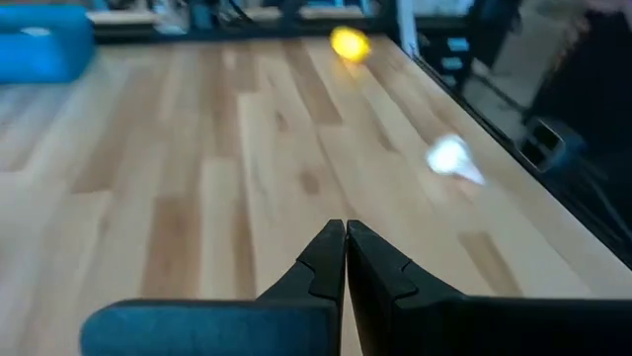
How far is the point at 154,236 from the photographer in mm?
268

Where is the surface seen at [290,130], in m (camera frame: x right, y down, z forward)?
(-0.033, -0.062, 0.392)

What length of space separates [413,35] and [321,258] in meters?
0.602

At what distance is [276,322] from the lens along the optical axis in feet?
0.114

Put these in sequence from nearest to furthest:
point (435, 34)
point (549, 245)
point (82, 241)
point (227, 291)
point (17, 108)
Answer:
point (227, 291)
point (82, 241)
point (549, 245)
point (17, 108)
point (435, 34)

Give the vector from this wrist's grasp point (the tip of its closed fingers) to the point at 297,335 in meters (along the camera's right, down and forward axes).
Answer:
(-0.012, -0.002, -0.074)

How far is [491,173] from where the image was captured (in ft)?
1.156

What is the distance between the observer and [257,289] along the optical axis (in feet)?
0.787

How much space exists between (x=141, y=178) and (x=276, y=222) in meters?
0.148

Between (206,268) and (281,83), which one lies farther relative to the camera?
(281,83)

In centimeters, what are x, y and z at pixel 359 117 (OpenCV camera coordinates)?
(5.5, -8.3, 42.1)

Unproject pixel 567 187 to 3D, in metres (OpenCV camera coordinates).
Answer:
(0.260, 0.007, 0.331)

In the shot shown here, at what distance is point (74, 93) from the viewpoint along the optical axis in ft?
1.410

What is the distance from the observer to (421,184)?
33.4 cm

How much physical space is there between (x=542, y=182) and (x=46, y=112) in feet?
1.937

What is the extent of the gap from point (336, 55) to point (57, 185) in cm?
43.9

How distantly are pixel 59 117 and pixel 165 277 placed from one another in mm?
291

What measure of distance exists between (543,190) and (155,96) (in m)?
0.488

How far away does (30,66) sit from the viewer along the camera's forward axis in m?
0.429

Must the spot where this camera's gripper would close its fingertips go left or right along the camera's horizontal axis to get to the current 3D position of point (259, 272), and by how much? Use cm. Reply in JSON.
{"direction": "left", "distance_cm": 5.6}

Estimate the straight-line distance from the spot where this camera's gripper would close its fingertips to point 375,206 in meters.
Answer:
0.204

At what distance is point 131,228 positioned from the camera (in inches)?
10.76

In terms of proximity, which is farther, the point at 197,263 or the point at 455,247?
the point at 455,247

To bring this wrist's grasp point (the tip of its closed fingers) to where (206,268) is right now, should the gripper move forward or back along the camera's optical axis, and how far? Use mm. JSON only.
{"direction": "forward", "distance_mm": 140}

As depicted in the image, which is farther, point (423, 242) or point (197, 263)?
point (423, 242)

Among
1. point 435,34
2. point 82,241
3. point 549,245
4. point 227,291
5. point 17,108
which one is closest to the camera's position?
point 227,291

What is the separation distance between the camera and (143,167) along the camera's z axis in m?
0.331
